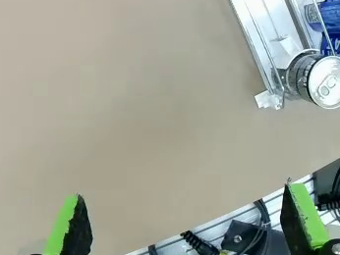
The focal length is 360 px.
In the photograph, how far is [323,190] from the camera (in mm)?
644

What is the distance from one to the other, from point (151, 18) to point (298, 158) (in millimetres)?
274

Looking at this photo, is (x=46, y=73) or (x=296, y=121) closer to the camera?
(x=46, y=73)

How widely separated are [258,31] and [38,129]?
1.008 ft

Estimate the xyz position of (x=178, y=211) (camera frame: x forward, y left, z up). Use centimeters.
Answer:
(48.1, -1.2, -11.6)

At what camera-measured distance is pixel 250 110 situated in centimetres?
45.5

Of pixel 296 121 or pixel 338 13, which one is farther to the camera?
pixel 296 121

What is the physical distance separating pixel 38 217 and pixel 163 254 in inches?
10.80

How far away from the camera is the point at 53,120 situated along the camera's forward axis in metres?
0.440

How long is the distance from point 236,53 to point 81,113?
20.8 centimetres

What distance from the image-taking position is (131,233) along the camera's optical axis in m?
0.485

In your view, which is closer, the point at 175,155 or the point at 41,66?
the point at 41,66

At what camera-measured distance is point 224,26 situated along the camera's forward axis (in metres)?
0.426

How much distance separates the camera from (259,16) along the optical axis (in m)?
0.418

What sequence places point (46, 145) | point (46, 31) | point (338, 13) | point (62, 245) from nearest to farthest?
1. point (62, 245)
2. point (338, 13)
3. point (46, 31)
4. point (46, 145)

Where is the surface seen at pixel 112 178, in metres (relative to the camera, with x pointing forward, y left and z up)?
(0.463, 0.075, -0.067)

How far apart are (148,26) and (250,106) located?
0.540 ft

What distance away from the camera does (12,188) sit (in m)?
0.458

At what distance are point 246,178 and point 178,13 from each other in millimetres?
236

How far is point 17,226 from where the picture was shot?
47.3cm

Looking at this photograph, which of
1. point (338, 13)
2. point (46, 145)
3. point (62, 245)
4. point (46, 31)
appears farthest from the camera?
point (46, 145)

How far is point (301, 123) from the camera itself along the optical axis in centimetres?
46.4

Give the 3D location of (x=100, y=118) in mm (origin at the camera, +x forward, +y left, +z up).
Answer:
(443, 87, 10)
